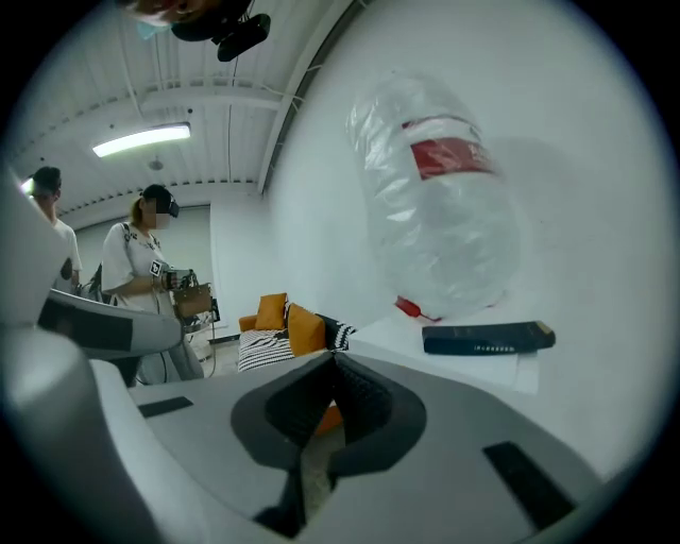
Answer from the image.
I need the actual distance from the surface at (x=452, y=351) to the surface at (x=194, y=248), not the on-screen one. Give it in metres.
3.47 metres.
How far from the camera would you say the surface at (x=302, y=279) is, in metres?
1.50 metres.
I'm trying to figure out if the surface at (x=452, y=351) or the surface at (x=255, y=358) is closer to the camera. Which?
The surface at (x=452, y=351).
the depth at the surface at (x=251, y=282), in metres?
2.61 metres.
Of the surface at (x=463, y=210) and the surface at (x=231, y=353), which is a longer way from the camera?
The surface at (x=231, y=353).
how far between the surface at (x=463, y=210) and the surface at (x=255, y=358)
Give it in metres.
1.43 metres.
Find the depth of the surface at (x=194, y=248). Give it in metres.
2.27 metres.
How far off is the surface at (x=251, y=282) from the surface at (x=302, y=279), in metres?
1.64 metres.
